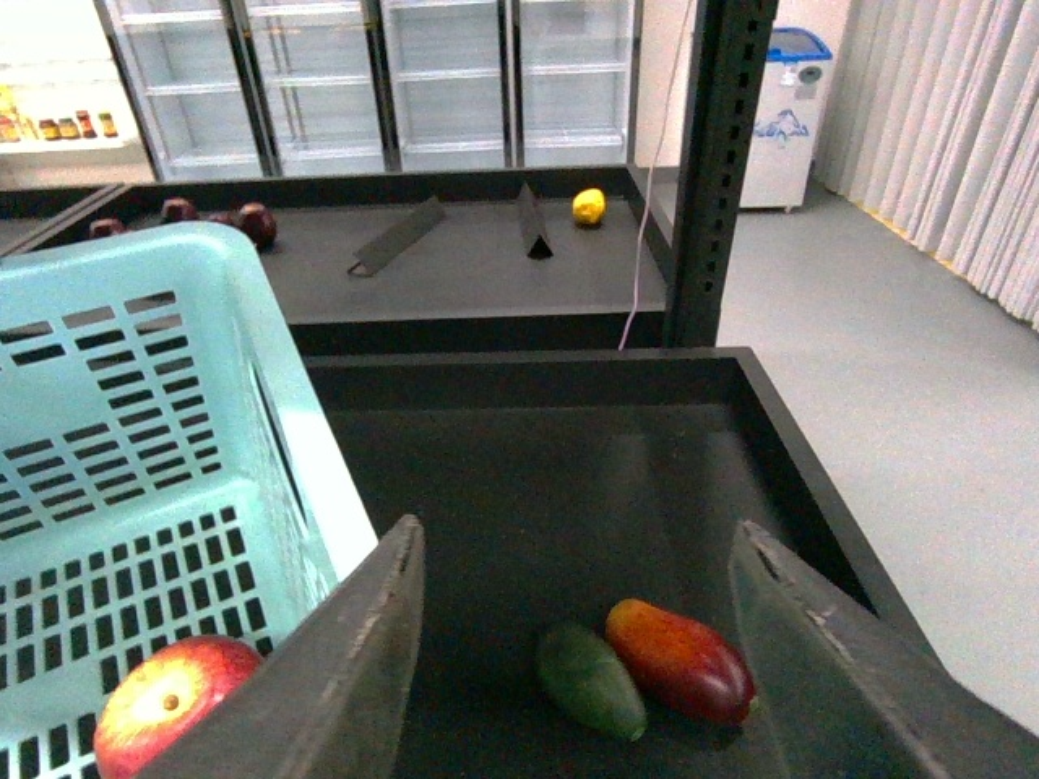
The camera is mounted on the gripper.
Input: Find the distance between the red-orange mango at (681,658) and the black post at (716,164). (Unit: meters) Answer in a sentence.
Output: Measured in 3D, the distance from the red-orange mango at (681,658) to the black post at (716,164) is 0.488 meters.
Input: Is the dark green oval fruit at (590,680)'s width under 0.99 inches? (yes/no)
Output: No
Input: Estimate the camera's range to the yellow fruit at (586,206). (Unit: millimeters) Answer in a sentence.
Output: The camera is separated from the yellow fruit at (586,206) by 1188 millimeters.
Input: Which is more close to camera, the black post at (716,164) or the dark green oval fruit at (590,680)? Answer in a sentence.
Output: Depth-wise, of the black post at (716,164) and the dark green oval fruit at (590,680), the nearer is the dark green oval fruit.
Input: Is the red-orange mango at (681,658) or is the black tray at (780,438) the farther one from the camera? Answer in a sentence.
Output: In this photo, of the red-orange mango at (681,658) and the black tray at (780,438), the more distant one is the black tray.
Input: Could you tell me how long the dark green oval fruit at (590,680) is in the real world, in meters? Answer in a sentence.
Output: The estimate for the length of the dark green oval fruit at (590,680) is 0.100 meters.
